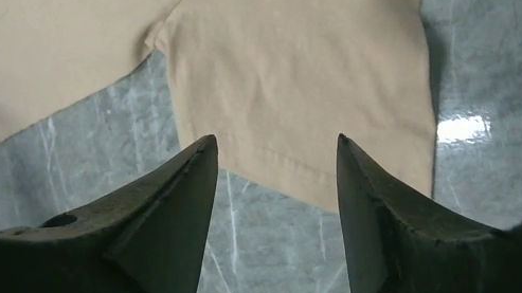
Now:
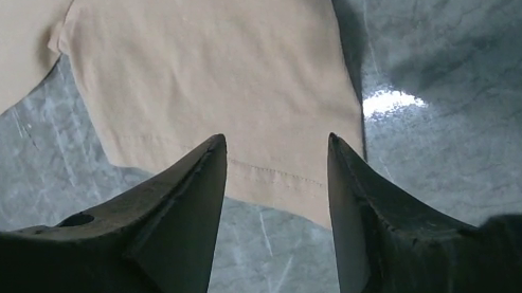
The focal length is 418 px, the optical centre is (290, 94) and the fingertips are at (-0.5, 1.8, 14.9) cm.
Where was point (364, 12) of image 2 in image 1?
[452, 42]
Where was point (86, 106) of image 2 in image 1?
[171, 99]
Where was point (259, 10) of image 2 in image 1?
[353, 30]
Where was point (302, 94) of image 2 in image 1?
[381, 110]
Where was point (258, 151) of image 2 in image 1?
[330, 158]
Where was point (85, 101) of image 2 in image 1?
[172, 94]
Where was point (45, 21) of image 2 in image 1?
[146, 20]
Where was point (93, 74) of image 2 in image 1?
[185, 71]
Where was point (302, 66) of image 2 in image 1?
[385, 84]
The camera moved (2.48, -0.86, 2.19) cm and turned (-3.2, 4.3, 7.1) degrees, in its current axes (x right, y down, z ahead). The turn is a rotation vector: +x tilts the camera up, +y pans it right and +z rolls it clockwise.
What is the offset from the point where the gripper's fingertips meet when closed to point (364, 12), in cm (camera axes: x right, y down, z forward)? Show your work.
Same point in image 1: (452, 42)
Lens distortion: small
With the camera's turn undone = (452, 42) rotated by (3.2, -4.3, -7.1) degrees = (409, 2)
Disparity in x = 409 - 364 = 45 px
Pixels from centre = 409 - 290 = 119 px
Depth = (focal length · move right - pixels from centre · move ahead) / disparity = (418 · 2.48 - 119 · 2.19) / 45 = (1036.64 - 260.61) / 45 = 776.03 / 45 = 17.2 cm
Right of the camera = (x - centre x) · depth / focal length = (364 - 290) · 17.2 / 418 = 3.0 cm
Down from the camera = (y - centre y) · depth / focal length = (12 - 94) · 17.2 / 418 = -3.4 cm
Offset = (right, down, depth) - fingertips = (3.0, -3.4, 17.2) - (-0.5, 1.8, 14.9) = (3.5, -5.2, 2.3) cm
Would closing now pinch that exact spot? no
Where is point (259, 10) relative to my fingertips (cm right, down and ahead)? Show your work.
Same point in image 1: (353, 30)
Lens distortion: small
With the camera's turn undone = (353, 30) rotated by (3.2, -4.3, -7.1) degrees = (312, 1)
Disparity in x = 312 - 259 = 53 px
Pixels from centre = 312 - 290 = 22 px
Depth = (focal length · move right - pixels from centre · move ahead) / disparity = (418 · 2.48 - 22 · 2.19) / 53 = (1036.64 - 48.18) / 53 = 988.46 / 53 = 18.7 cm
Right of the camera = (x - centre x) · depth / focal length = (259 - 290) · 18.7 / 418 = -1.4 cm
Down from the camera = (y - centre y) · depth / focal length = (10 - 94) · 18.7 / 418 = -3.8 cm
Offset = (right, down, depth) - fingertips = (-1.4, -3.8, 18.7) - (-0.5, 1.8, 14.9) = (-0.9, -5.6, 3.8) cm
Would closing now pinch that exact spot? no
